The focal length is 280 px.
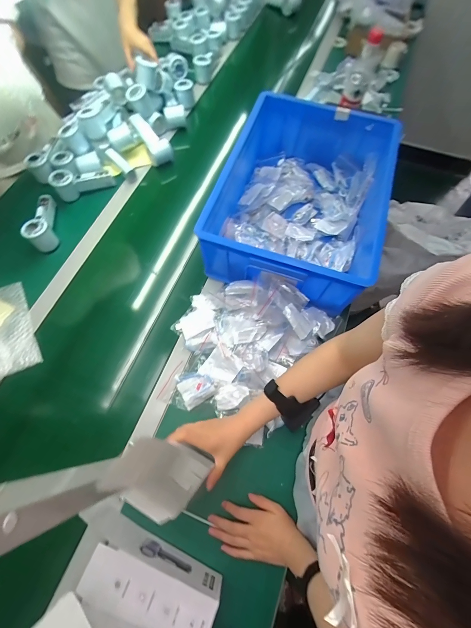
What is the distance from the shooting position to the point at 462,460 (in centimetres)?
14.8

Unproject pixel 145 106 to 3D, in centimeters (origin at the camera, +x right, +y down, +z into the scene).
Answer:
(-25.4, -58.9, 78.4)

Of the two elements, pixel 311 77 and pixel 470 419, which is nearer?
pixel 470 419

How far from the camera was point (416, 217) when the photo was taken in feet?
3.207

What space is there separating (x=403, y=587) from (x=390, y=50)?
4.838 ft

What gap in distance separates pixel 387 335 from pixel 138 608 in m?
0.494

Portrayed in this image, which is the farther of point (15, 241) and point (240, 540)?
point (15, 241)

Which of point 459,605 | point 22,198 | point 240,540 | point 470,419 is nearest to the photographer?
point 459,605

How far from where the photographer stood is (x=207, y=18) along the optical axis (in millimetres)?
998

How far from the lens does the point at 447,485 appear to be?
14.5 cm

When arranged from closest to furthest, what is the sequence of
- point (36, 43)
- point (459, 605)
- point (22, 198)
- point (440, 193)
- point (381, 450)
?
point (459, 605) → point (381, 450) → point (22, 198) → point (36, 43) → point (440, 193)

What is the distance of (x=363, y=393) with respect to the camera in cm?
24.3

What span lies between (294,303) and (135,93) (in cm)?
71.8

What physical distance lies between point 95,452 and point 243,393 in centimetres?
58.1

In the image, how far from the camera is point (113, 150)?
2.482ft

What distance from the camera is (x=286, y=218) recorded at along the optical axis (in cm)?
71.3

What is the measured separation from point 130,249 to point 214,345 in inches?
24.93

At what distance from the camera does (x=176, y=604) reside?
386 millimetres

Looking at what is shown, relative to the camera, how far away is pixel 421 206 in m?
0.970

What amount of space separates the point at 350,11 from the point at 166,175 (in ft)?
3.356

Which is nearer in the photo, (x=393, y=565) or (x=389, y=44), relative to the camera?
(x=393, y=565)

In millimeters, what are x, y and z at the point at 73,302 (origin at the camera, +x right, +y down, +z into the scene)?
(-526, -37, 897)

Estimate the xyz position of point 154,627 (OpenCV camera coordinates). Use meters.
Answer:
(-0.111, 0.429, 0.377)
